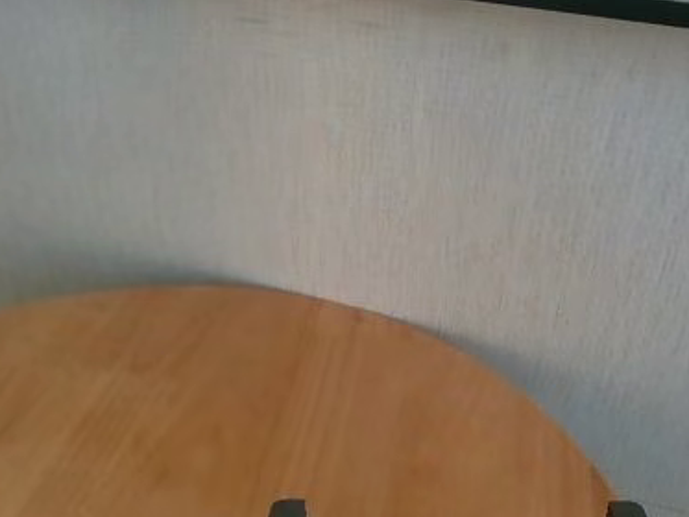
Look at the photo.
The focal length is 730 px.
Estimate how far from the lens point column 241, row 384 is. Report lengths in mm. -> 490
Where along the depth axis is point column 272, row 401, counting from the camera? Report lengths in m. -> 0.476
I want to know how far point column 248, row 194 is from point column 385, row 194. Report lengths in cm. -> 11.1
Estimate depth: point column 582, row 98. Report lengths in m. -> 0.413
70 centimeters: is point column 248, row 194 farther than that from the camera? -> No.
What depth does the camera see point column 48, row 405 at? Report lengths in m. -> 0.480
